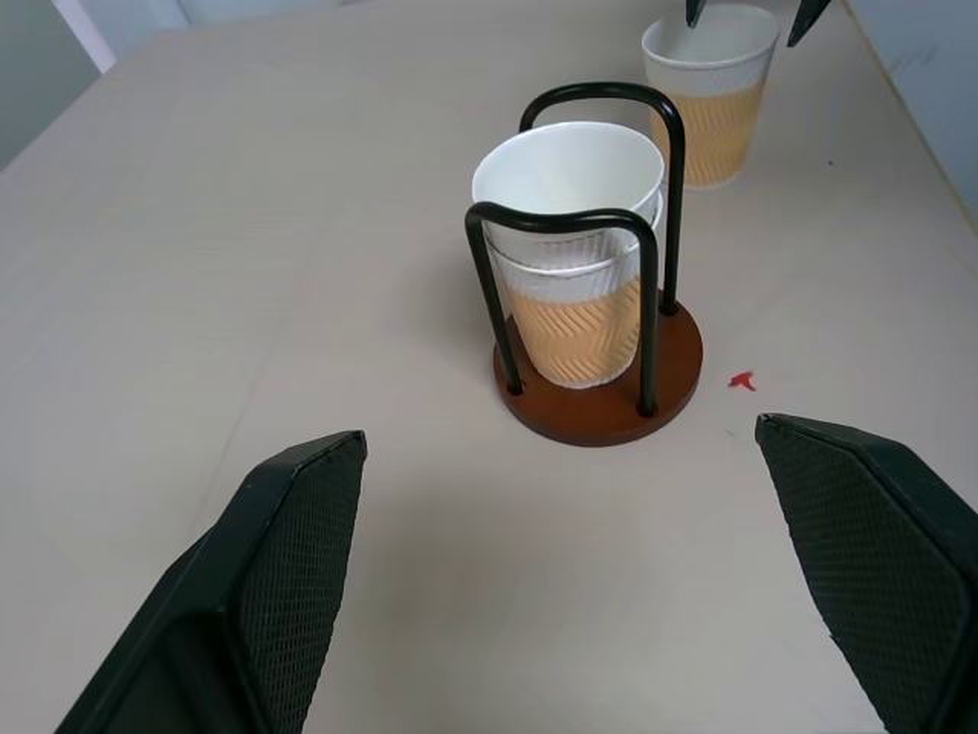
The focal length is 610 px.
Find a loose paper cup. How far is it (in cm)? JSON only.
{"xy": [711, 84], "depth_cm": 31.1}
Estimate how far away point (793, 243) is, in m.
0.33
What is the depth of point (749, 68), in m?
0.30
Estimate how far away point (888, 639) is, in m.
0.07
